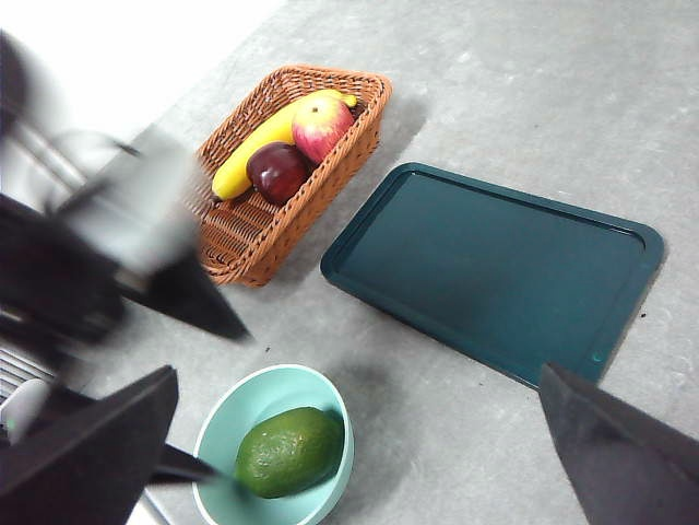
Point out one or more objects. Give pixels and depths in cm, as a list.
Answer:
- yellow banana [257,147]: 56.5 cm
- bowl [223,438]: 37.6 cm
- avocado [289,452]: 34.5 cm

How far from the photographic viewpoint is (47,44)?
2.282ft

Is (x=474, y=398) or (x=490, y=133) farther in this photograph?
(x=490, y=133)

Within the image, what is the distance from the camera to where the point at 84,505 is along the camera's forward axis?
88mm

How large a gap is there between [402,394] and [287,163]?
10.49 inches

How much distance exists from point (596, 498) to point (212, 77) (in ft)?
2.79

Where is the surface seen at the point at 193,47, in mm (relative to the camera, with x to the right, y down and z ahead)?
(-273, -355, 823)

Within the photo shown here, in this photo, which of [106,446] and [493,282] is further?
[493,282]

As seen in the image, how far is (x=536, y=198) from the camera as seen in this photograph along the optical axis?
1.478 feet

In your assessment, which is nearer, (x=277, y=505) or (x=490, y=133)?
(x=277, y=505)

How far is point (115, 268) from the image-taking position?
0.22m

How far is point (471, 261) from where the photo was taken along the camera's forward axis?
439 millimetres

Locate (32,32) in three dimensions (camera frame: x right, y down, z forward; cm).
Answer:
(-45.1, -31.6, 67.9)

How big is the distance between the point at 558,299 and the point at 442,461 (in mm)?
154

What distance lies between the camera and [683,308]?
1.179 ft

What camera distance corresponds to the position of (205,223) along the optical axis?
22.99 inches

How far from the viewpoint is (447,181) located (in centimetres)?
50.3

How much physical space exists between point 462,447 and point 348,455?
0.271ft
